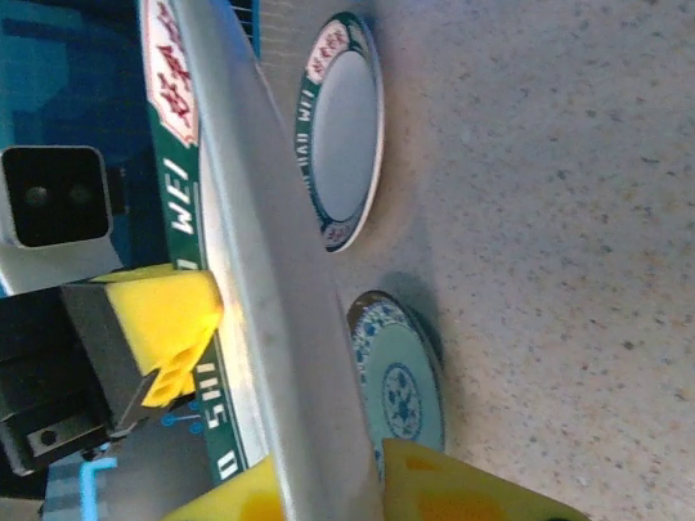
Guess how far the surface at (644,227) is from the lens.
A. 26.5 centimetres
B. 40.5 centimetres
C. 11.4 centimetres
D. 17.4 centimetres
D
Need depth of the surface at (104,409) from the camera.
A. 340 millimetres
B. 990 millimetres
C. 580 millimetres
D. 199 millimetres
D
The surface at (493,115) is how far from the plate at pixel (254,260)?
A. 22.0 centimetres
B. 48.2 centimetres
A
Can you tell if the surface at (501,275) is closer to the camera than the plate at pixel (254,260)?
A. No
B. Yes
A
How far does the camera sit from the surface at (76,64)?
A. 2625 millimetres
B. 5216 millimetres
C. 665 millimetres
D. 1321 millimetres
C
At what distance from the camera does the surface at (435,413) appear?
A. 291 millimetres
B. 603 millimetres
A
